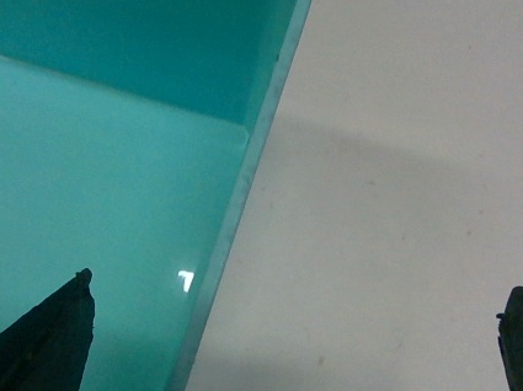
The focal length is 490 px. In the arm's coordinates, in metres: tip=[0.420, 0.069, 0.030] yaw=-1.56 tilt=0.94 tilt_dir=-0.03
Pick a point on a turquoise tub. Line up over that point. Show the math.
Turquoise tub: pixel (70, 58)
Going straight down, the gripper lands at: (264, 345)
Gap right in the image ≈ -0.088 m
Gap up in the image ≈ 0.116 m
Image right, in the arm's axes = (cos(yaw), sin(yaw)) = (cos(-1.56), sin(-1.56)) = (0.011, -1.000)
Image up, in the arm's axes = (-sin(yaw), cos(yaw)) = (1.000, 0.011)
Move = gap right × image right + gap up × image up = -0.088 × (0.011, -1.000) + 0.116 × (1.000, 0.011) = (0.115, 0.089) m
New position = tip + move = (0.420, 0.069) + (0.115, 0.089) = (0.535, 0.158) m
Distance to move = √(0.115² + 0.089²) = 0.145 m
Lined up before moving (within 0.02 m)? 0.145 ≥ 0.02, so no
